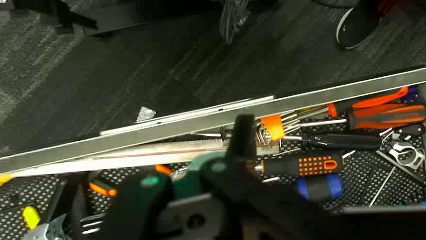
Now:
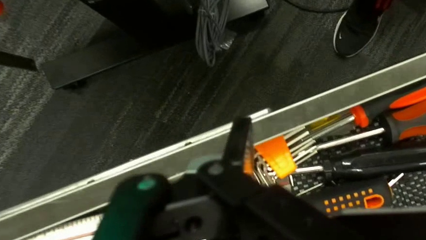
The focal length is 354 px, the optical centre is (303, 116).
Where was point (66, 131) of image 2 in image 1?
[90, 74]
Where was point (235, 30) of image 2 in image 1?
[250, 10]
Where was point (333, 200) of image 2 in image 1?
[305, 159]
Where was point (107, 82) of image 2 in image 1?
[131, 36]
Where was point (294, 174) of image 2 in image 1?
[283, 139]
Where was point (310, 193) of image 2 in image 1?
[291, 153]
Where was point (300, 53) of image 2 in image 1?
[304, 39]
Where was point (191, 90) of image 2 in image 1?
[204, 56]
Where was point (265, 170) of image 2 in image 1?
[264, 133]
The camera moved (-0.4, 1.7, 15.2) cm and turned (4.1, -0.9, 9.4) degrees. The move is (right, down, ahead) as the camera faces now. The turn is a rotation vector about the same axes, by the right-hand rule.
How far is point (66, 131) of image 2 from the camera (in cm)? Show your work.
In image 1: (90, 74)
Lens distortion: small
With the camera's turn undone = (90, 74) rotated by (-4.1, 0.9, -9.4) degrees = (96, 134)
Shift in x = 96 - 66 = 30 px
Pixels from centre = 96 - 303 = -207 px
Depth = (focal length * move right - pixels from centre * move ahead) / shift = (354 * (-0.4) - (-207) * 15.2) / 30 = (-141.6 - (-3146.4)) / 30 = 3004.8 / 30 = 100.2 cm
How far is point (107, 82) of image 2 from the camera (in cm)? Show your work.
In image 1: (131, 36)
Lens distortion: small
With the camera's turn undone = (131, 36) rotated by (-4.1, 0.9, -9.4) degrees = (131, 91)
Shift in x = 131 - 107 = 24 px
Pixels from centre = 131 - 303 = -172 px
Depth = (focal length * move right - pixels from centre * move ahead) / shift = (354 * (-0.4) - (-172) * 15.2) / 24 = (-141.6 - (-2614.4)) / 24 = 2472.8 / 24 = 103.0 cm
